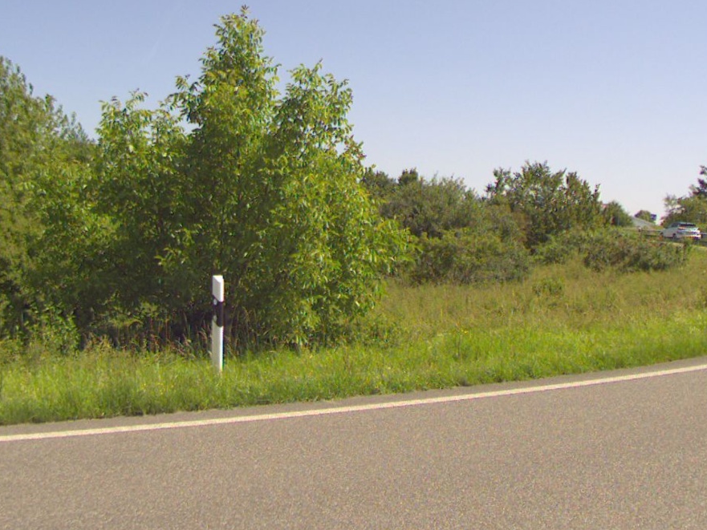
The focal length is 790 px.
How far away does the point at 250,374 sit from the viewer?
879 centimetres

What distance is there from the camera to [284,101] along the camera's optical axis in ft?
35.2

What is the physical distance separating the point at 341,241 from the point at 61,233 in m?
4.57

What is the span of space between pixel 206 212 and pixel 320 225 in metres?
2.41

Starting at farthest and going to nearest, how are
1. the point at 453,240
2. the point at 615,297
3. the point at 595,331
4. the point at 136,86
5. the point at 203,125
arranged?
1. the point at 453,240
2. the point at 615,297
3. the point at 595,331
4. the point at 203,125
5. the point at 136,86

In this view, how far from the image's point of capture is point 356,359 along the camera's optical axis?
384 inches

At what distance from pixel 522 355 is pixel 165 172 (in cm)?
553

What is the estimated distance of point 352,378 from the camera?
26.8 ft

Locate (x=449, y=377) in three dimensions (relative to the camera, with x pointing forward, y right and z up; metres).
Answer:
(8.77, 1.02, -1.17)

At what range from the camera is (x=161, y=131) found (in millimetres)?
13301

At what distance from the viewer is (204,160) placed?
12344 mm

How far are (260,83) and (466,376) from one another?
5.36 metres

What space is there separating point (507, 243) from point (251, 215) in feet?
82.2

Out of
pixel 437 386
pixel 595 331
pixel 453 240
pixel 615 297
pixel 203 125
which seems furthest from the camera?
pixel 453 240

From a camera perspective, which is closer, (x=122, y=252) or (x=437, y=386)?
(x=437, y=386)

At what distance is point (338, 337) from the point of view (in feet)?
36.4

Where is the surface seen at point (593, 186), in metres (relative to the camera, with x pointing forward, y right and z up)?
(56.56, 16.34, 5.28)

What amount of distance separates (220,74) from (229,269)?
9.23 ft

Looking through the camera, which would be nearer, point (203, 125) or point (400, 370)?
point (400, 370)

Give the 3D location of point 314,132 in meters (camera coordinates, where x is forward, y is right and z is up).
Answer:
(10.84, -0.56, 1.75)

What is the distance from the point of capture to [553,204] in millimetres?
55950

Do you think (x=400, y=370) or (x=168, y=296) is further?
(x=168, y=296)

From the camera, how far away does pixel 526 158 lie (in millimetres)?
56966
